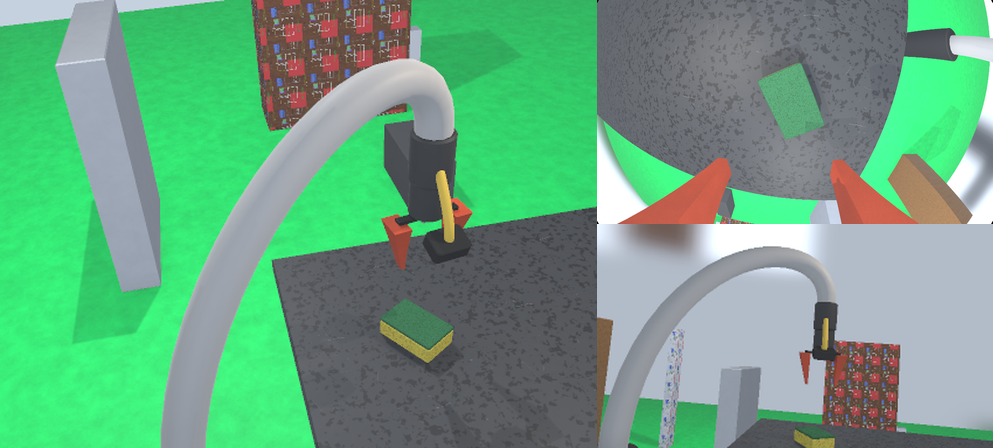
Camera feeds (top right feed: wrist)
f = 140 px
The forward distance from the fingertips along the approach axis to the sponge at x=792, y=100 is 11.8 cm.
